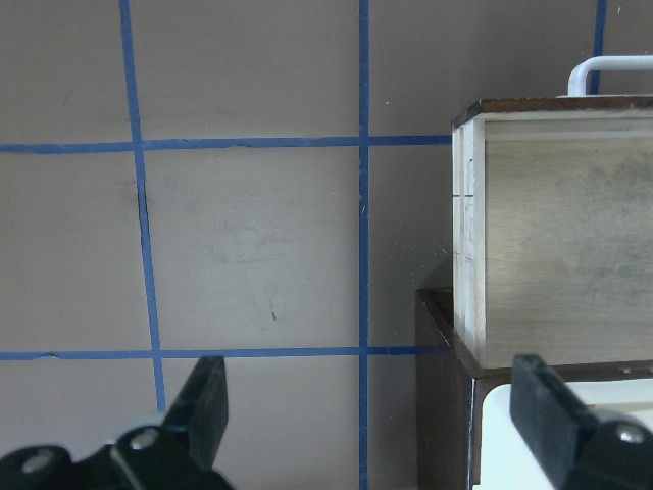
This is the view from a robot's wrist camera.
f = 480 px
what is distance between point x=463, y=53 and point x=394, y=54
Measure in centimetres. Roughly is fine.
It's about 7 cm.
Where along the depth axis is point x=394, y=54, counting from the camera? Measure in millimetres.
About 483 mm from the camera.
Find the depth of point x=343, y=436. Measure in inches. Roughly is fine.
The depth is 22 in.
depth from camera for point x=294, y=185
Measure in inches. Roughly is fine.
About 20 in from the camera.
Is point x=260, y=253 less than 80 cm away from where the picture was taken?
yes
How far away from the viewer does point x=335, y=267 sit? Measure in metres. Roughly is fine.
The depth is 0.52 m.
